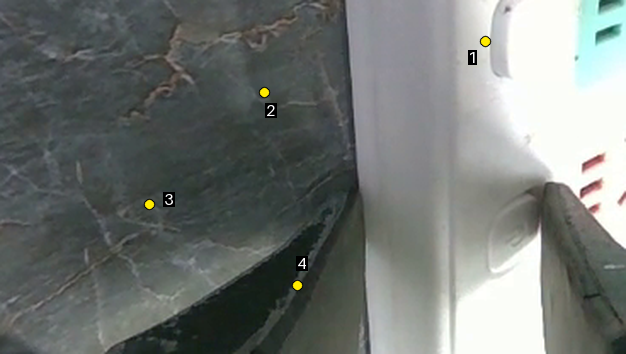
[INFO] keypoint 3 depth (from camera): 12.9cm
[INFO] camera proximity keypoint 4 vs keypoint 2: keypoint 4
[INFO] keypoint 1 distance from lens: 11.5cm
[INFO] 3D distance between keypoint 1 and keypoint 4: 4.9cm
